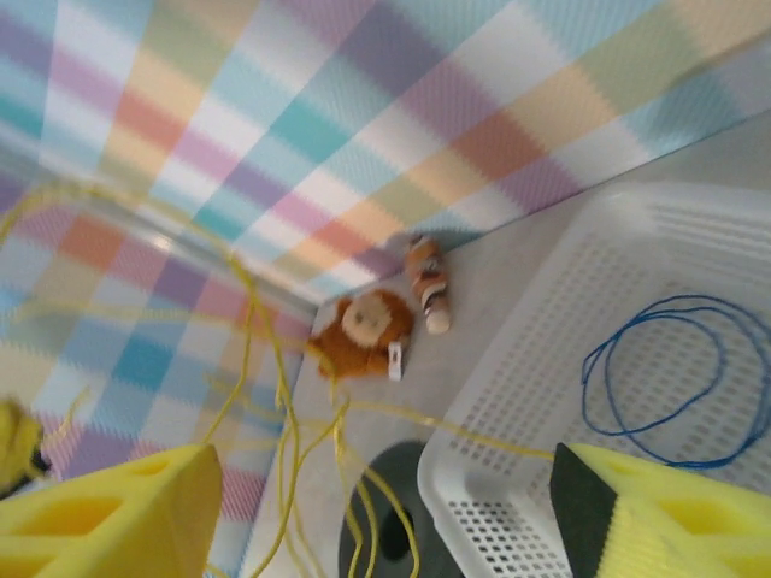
If the basket at 643,243 were pushed a little toward the right edge of the frame, would it get farther from the centre?
a) no b) yes
b
Suppose the image were accidentally flipped left-to-right. On which side of centre would the basket at 643,243 then be, left or right?
a) left b) right
a
